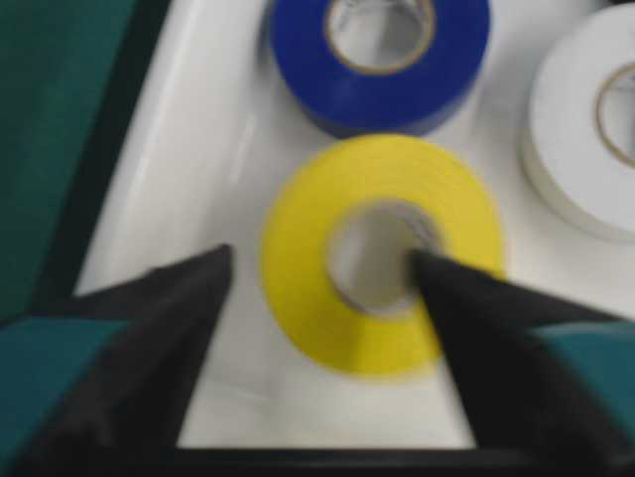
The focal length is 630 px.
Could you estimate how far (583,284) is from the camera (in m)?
0.210

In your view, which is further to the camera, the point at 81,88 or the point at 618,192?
the point at 81,88

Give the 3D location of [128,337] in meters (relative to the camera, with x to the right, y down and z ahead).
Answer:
(-0.029, 0.017, 0.104)

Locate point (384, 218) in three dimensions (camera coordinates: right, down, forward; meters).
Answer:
(0.024, -0.005, 0.201)

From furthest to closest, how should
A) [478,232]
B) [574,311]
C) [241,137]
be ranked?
[241,137], [478,232], [574,311]

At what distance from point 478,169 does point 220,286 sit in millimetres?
108

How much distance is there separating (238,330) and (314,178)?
0.062 meters

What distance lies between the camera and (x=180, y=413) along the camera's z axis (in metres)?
0.132

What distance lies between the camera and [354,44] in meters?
0.230

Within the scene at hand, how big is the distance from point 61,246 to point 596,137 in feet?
0.637

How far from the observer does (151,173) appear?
196 mm

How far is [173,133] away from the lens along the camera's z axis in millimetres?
202

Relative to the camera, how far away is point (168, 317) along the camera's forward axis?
12.2 cm

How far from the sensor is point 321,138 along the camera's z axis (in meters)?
0.227

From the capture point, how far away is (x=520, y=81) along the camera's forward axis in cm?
22.3

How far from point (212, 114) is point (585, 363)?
6.29 inches

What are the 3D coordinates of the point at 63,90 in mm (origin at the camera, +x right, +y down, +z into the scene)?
(-96, -56, 248)

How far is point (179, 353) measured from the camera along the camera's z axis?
13.8cm

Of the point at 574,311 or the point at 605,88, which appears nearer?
the point at 574,311

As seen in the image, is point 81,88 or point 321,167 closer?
point 321,167

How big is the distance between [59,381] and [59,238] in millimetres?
165

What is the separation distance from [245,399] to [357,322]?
0.180ft

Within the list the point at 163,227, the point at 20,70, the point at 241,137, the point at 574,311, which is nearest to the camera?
the point at 574,311
